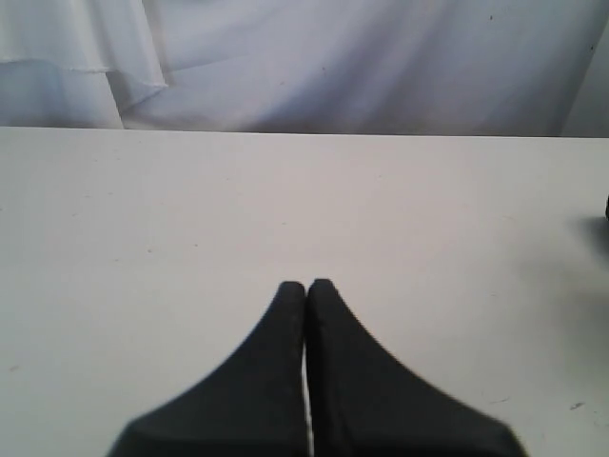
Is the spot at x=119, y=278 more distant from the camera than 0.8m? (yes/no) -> No
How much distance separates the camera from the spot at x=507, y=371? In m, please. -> 0.333
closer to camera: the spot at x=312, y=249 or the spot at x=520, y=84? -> spot at x=312, y=249
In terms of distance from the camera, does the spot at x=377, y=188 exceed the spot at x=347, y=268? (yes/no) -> Yes
